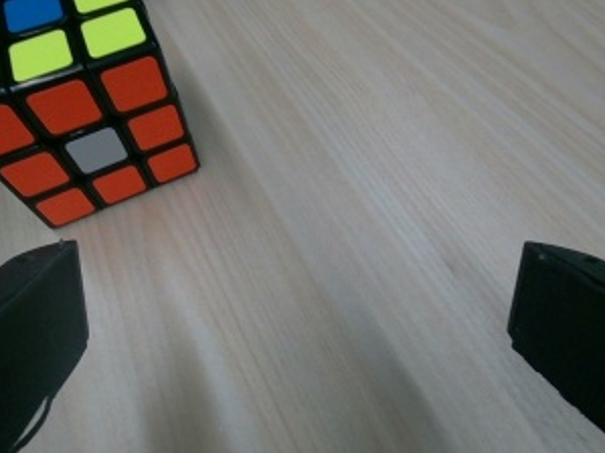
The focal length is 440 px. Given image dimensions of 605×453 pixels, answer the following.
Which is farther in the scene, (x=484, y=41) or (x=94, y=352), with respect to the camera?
(x=484, y=41)

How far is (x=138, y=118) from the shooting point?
11.9 centimetres

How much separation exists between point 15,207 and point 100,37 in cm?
7.9

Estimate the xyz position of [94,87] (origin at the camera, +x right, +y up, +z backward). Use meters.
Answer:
(-0.052, 0.035, -0.105)

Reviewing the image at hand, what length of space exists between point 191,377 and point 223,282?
0.099 ft

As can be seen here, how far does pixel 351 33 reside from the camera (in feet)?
0.641

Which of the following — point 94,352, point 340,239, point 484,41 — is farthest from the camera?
point 484,41

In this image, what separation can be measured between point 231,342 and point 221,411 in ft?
0.063

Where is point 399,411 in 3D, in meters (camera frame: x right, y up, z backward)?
(0.026, -0.050, -0.122)

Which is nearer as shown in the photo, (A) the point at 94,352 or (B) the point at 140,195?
(A) the point at 94,352

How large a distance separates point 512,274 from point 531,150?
51 millimetres

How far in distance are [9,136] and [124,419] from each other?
81mm

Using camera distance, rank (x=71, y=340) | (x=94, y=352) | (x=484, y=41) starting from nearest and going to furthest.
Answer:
(x=71, y=340)
(x=94, y=352)
(x=484, y=41)

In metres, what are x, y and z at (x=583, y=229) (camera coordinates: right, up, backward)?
(0.090, -0.001, -0.151)

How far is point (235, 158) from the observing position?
6.31 inches

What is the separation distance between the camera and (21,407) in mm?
62

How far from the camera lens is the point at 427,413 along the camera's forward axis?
122 mm

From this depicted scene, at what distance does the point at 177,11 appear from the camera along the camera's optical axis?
20.1 cm

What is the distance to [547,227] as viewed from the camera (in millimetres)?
150

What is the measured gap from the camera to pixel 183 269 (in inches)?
5.45

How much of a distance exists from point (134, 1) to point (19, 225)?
0.285 feet

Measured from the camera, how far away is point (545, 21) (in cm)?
19.9

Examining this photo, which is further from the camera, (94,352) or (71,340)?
(94,352)
